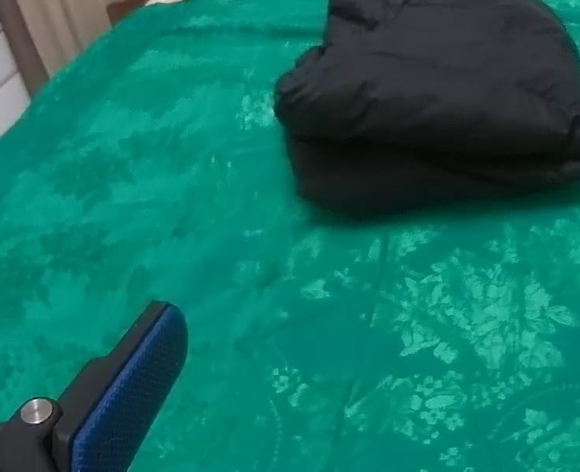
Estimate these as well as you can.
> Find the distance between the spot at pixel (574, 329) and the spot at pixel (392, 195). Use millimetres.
about 195 millimetres
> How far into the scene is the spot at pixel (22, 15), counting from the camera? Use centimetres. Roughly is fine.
about 189 centimetres
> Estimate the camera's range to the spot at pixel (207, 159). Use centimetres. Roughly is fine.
about 58 centimetres
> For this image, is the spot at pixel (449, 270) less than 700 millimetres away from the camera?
yes
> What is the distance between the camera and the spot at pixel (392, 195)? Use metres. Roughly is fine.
about 0.42 metres
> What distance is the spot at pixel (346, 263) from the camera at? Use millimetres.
about 409 millimetres
